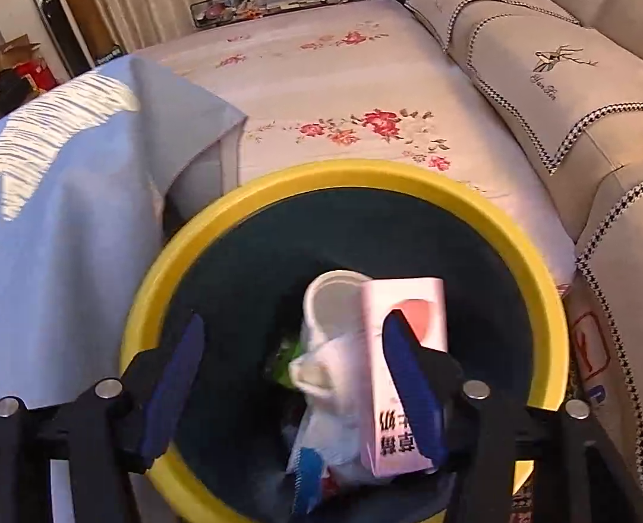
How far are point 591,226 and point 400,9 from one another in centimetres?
168.1

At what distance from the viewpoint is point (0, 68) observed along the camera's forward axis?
4.155 ft

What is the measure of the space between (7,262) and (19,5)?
2.580 metres

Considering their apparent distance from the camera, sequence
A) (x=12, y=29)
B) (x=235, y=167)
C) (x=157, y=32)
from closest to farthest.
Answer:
(x=235, y=167) → (x=12, y=29) → (x=157, y=32)

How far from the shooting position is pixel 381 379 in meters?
0.195

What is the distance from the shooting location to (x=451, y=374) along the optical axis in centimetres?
8.7

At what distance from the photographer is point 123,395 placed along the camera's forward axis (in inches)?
2.72

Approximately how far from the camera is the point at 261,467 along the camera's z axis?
23.6 centimetres

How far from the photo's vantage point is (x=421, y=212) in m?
0.229

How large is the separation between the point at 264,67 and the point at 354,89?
467 mm

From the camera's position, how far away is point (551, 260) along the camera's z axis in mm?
676

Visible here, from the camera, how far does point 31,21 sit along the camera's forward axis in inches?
54.55

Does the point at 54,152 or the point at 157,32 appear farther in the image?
the point at 157,32

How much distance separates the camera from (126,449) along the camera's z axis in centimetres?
5.9

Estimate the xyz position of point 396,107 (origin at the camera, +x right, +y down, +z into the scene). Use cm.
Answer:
(24.3, -47.8, 106.4)

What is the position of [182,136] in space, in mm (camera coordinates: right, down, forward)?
(-140, -125, 336)

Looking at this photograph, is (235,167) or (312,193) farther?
(235,167)

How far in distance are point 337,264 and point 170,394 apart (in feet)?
0.716

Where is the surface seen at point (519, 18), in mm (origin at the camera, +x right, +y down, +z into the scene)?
(625, -706, 805)

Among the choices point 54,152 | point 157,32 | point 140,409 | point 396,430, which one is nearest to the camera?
point 140,409

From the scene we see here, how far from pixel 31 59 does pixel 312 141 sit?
2.011m

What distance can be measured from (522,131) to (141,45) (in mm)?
2613
